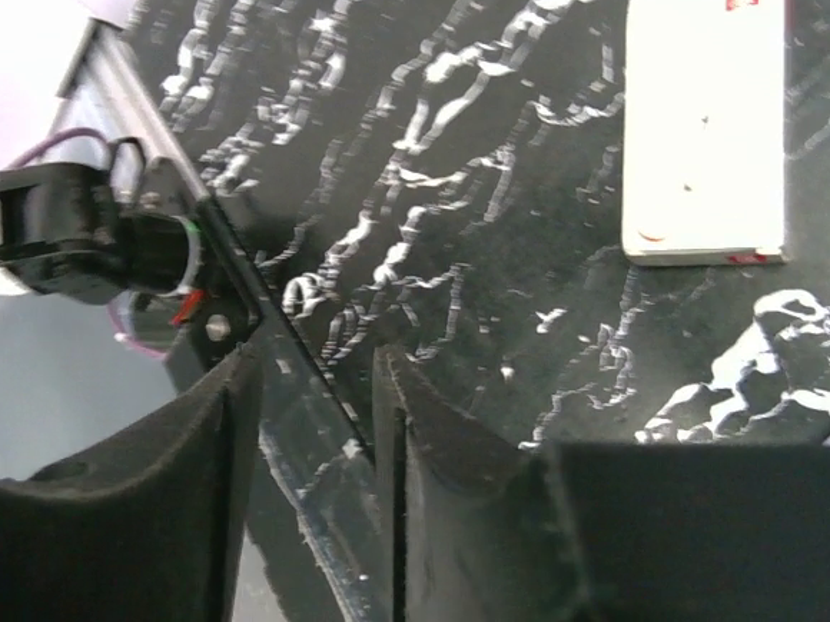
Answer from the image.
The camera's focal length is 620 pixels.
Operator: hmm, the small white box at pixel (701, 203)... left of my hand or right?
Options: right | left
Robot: right
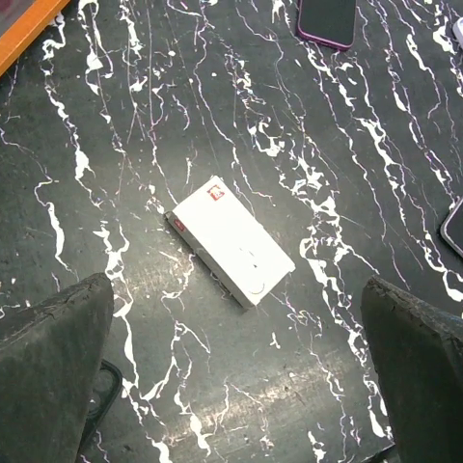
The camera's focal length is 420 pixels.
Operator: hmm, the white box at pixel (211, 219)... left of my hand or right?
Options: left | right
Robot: left
